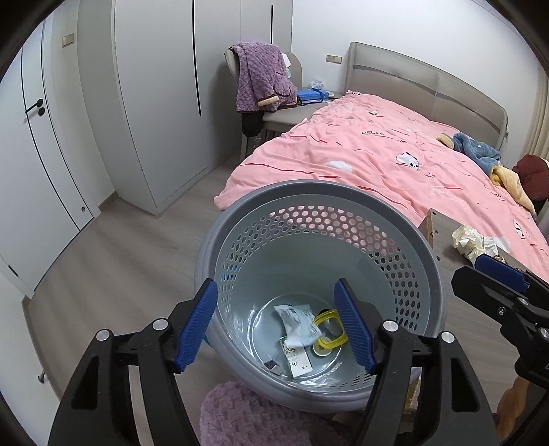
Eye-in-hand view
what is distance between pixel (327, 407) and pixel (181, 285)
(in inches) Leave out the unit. 36.2
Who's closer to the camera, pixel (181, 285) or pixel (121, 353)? pixel (121, 353)
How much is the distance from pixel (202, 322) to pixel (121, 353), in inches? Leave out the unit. 1.7
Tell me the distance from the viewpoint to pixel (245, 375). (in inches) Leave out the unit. 4.7
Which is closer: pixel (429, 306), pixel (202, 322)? pixel (202, 322)
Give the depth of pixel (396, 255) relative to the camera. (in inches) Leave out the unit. 10.1
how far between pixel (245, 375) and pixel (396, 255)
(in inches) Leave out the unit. 9.5
